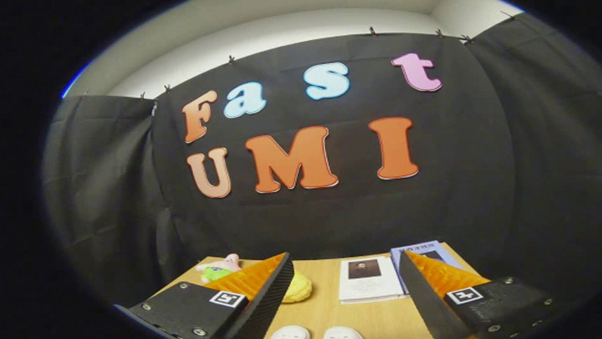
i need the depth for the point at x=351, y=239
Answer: 81.4 centimeters
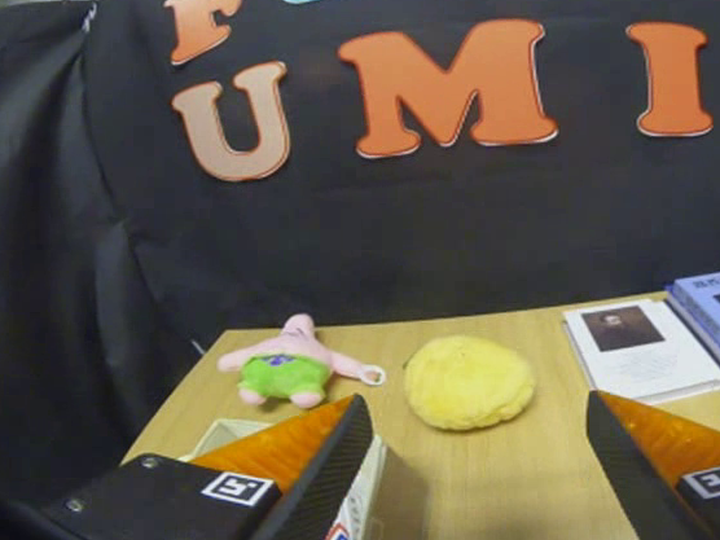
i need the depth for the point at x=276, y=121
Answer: 78.2 centimeters
